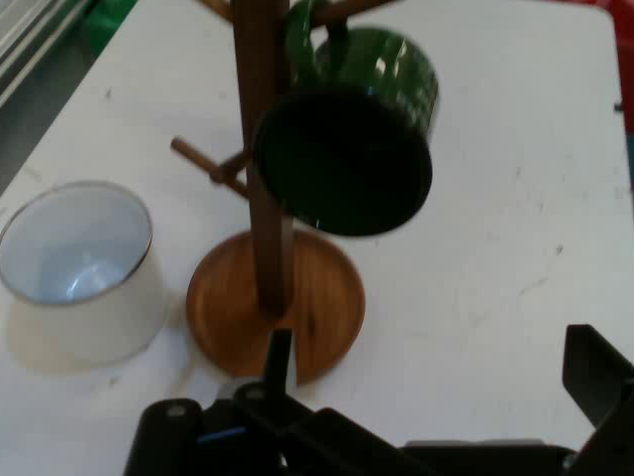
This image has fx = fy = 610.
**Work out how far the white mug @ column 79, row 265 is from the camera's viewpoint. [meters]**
0.522 m

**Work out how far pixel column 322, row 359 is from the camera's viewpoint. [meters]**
0.481 m

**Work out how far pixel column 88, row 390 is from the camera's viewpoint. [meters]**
0.483 m

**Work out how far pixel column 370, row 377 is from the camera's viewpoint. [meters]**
0.489 m

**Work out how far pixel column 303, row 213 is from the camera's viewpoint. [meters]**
0.341 m

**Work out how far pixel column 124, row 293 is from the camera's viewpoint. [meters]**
0.437 m

